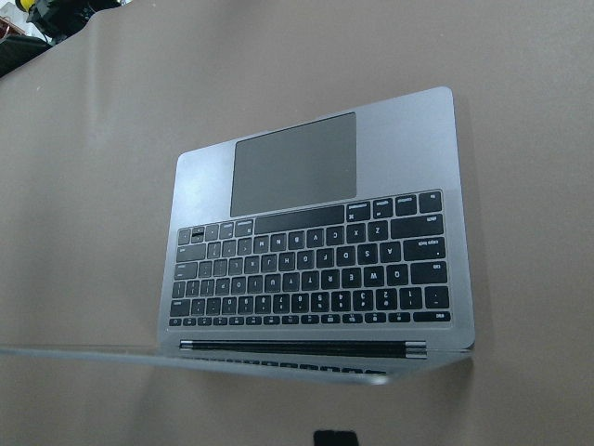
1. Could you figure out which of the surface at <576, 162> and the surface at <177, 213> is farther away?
surface at <177, 213>
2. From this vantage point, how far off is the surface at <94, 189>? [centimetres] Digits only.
57.1
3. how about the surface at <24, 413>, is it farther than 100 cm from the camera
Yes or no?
no
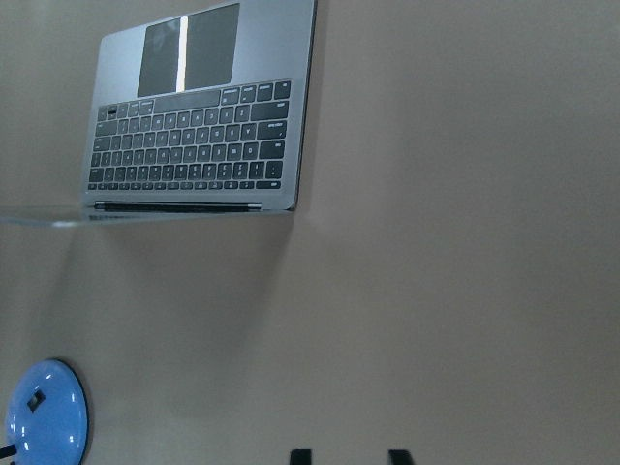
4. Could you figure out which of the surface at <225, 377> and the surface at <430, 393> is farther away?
surface at <225, 377>
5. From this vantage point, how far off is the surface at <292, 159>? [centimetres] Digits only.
39.1
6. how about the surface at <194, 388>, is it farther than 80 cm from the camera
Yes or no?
no
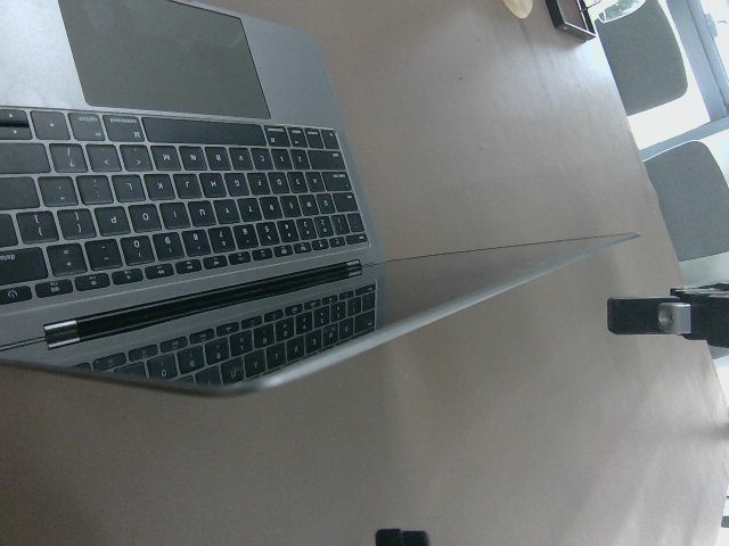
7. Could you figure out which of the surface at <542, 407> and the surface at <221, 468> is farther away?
surface at <542, 407>
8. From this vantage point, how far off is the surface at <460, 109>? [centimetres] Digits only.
65.5
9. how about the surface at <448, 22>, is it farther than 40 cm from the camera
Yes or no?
yes
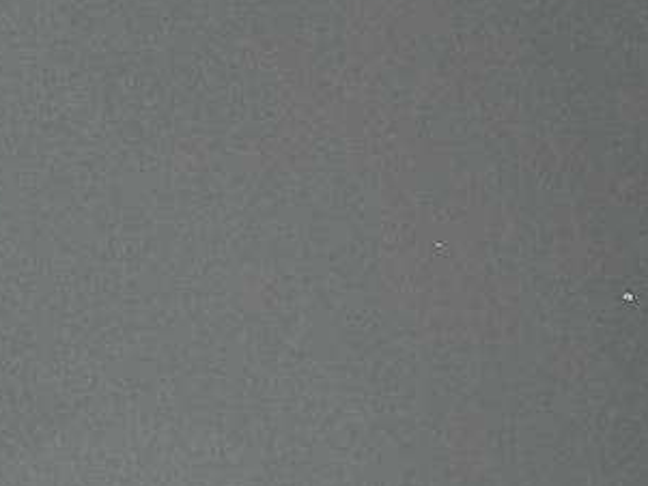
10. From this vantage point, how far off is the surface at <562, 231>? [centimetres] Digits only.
33.7
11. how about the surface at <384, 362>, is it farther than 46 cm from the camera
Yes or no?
no
